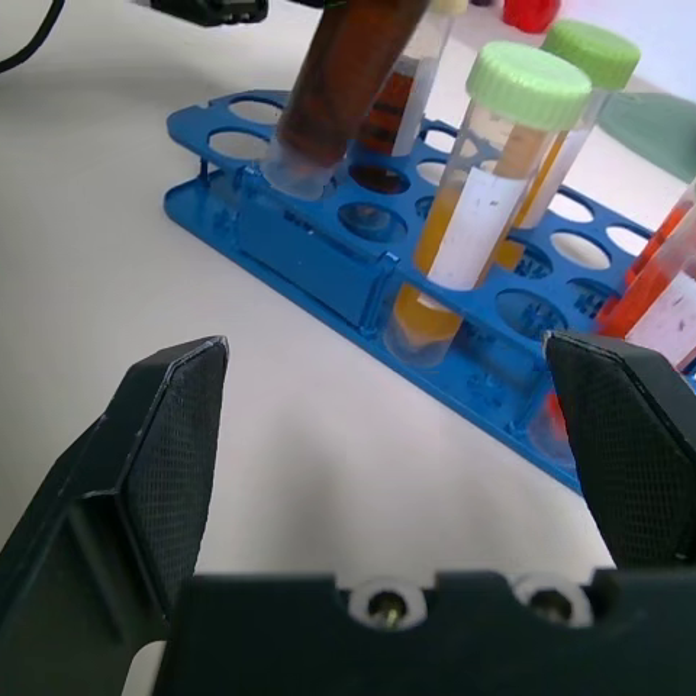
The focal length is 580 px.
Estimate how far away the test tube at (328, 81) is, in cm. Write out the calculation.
True size ≈ 2.7 cm
Opposite edges: (302, 66), (370, 105)
Size in pixels = √((370 − 302)² + (105 − 66)²) = 78 px
Distance from the camera = focal length × true size / size in pixels = 580 × 2.7 / 78 = 20.1 cm
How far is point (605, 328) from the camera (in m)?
0.188
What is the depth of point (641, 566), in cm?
7.3
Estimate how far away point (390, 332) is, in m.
0.227
